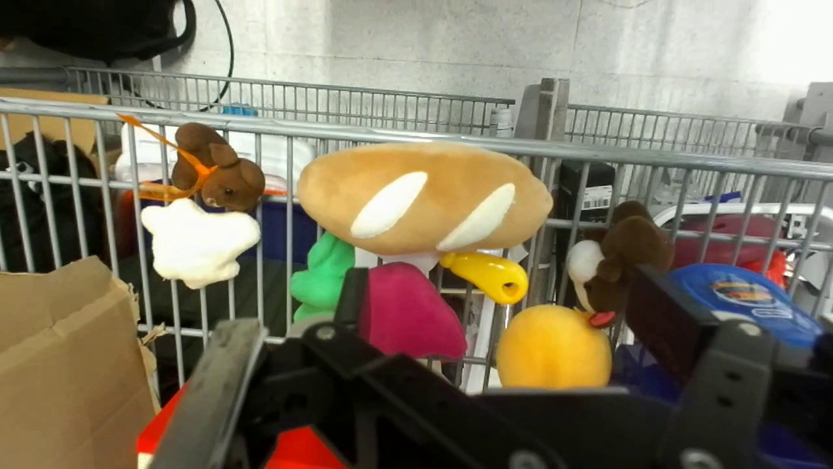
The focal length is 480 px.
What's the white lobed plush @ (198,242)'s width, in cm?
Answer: Around 6.4 centimetres, I'd say.
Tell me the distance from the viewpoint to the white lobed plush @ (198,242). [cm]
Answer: The white lobed plush @ (198,242) sits about 28.5 centimetres away.
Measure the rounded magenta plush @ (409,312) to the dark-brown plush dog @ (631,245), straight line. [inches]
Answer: Approximately 5.0 inches.
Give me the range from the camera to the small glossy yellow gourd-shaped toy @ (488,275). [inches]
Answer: I'd say 11.5 inches.
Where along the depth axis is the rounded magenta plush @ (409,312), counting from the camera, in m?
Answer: Roughly 0.277 metres from the viewpoint.
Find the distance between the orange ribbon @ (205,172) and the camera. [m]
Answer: Looks like 0.271 metres.
